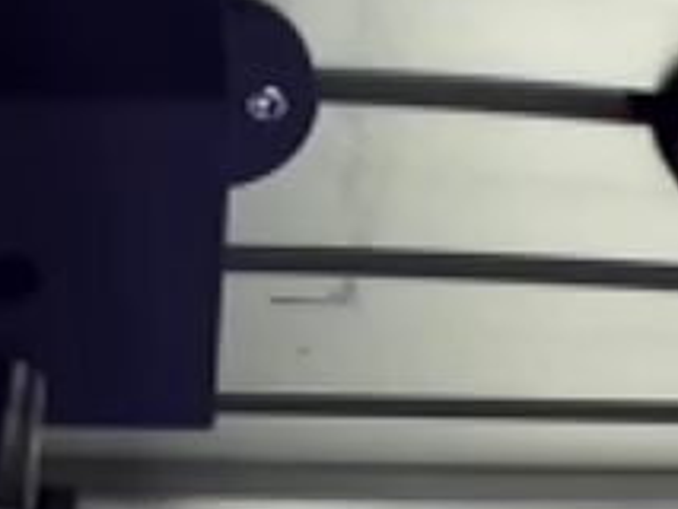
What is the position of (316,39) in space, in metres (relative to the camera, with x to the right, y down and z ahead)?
(-0.004, -0.047, 0.263)

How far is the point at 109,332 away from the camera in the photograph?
21.7 cm

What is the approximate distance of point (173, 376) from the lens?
0.735 feet

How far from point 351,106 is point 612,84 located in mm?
61

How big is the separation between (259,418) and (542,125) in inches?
4.54

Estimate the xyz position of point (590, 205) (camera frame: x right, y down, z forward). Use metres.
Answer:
(0.062, -0.013, 0.297)

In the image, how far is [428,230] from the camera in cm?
29.7

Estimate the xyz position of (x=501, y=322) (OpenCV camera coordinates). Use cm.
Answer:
(4.2, 1.7, 31.9)

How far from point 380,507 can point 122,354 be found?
0.14 meters

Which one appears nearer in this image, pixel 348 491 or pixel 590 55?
pixel 590 55

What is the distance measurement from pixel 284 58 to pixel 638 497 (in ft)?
0.60

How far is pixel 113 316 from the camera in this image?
21.5 cm

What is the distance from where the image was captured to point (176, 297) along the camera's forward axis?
21.3 cm

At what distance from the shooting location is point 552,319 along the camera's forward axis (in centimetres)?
32.0

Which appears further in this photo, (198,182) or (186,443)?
(186,443)

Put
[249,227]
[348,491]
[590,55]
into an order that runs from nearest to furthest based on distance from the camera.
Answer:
[590,55]
[249,227]
[348,491]

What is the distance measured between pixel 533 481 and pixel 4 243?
20.3 cm

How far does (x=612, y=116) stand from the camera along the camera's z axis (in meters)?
0.29

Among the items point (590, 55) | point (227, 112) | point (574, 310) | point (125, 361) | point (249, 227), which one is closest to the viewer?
point (227, 112)

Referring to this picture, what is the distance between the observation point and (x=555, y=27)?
10.46 inches

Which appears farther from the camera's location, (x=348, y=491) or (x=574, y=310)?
(x=348, y=491)

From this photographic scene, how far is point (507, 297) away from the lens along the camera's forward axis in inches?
12.33

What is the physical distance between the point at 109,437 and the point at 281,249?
0.260 feet
